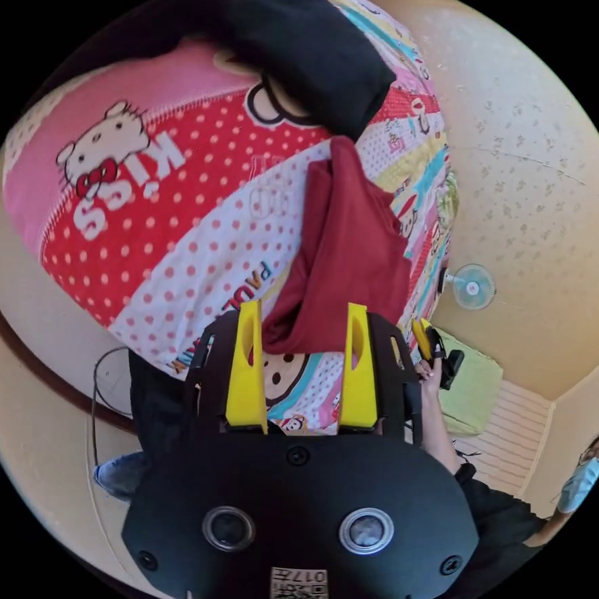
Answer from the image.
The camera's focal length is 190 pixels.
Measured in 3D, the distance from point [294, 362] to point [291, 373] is 1.9 cm.
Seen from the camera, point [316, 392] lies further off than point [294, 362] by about 8.1 cm.
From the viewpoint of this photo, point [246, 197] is 15.8 cm away.
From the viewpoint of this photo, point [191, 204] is 12.7 cm away.
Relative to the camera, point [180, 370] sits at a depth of 17.0 cm.
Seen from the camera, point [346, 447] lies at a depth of 4.6 cm.
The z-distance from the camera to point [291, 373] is 26.9 cm.
